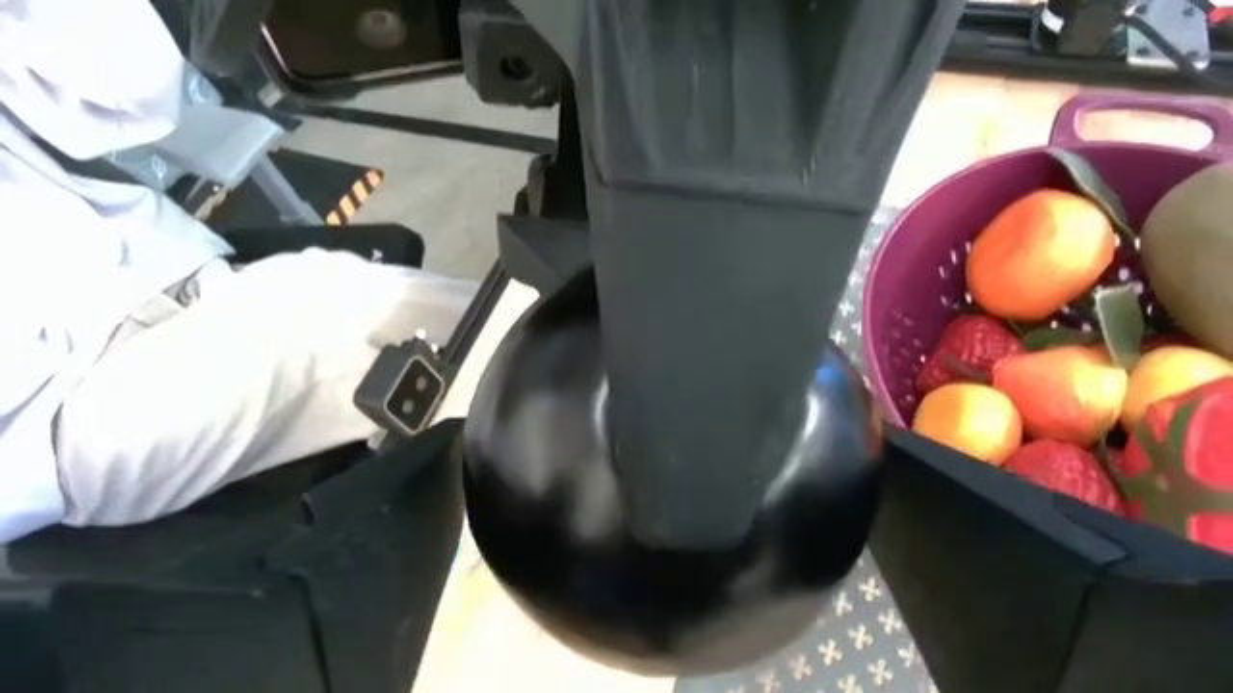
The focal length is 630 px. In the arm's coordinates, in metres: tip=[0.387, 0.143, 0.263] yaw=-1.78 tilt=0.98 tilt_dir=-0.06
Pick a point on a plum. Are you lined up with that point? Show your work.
Plum: pixel (532, 462)
Going straight down, the gripper lands at: (673, 449)
Gap right in the image ≈ -0.016 m
Gap up in the image ≈ -0.013 m
Image right, in the arm's axes = (cos(yaw), sin(yaw)) = (cos(-1.78), sin(-1.78)) = (-0.208, -0.978)
Image up, in the arm's axes = (-sin(yaw), cos(yaw)) = (0.978, -0.208)
Move = gap right × image right + gap up × image up = -0.016 × (-0.208, -0.978) + (-0.013) × (0.978, -0.208) = (-0.009, 0.018) m
Target = tip + move = (0.387, 0.143) + (-0.009, 0.018) = (0.378, 0.161) m
Length of the move = √((-0.009)² + 0.018²) = 0.02012 m
Lined up (within 0.02 m)? 0.02012 ≥ 0.02, so no
